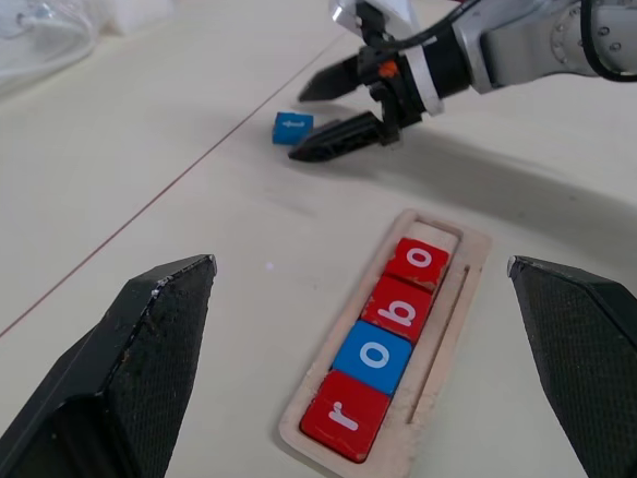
Checking: how far is point (253, 139) from my camera right now?
[1] 33.1 centimeters
[2] 114.9 centimeters
[3] 214.2 centimeters
[4] 61.6 centimeters
Answer:
1
Of point (432, 162) and point (108, 443), which sits deeper in the scene?
[1] point (108, 443)
[2] point (432, 162)
Answer:
2
Depth reading at point (124, 459)?
[1] 26.1 centimeters
[2] 12.7 centimeters
[3] 6.2 centimeters
[4] 53.6 centimeters
Answer:
3
Check if point (151, 345) is closer to camera than point (376, 50).
[1] Yes
[2] No
Answer:
1
